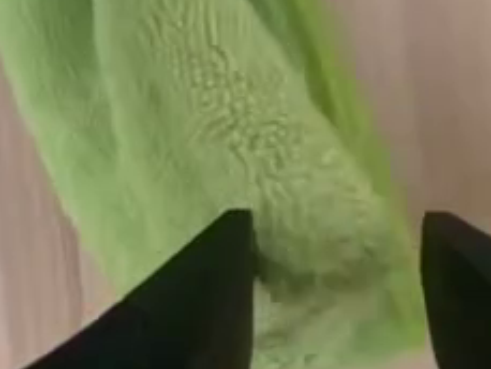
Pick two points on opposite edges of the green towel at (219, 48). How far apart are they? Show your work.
Actual size: about 8.0 cm
Opposite edges: (23, 117), (325, 12)
Size in pixels = sqrt((325 - 23)^2 + (117 - 12)^2) = 320 px
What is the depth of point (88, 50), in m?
0.17
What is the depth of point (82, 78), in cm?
17.1
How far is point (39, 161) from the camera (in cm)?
19.1
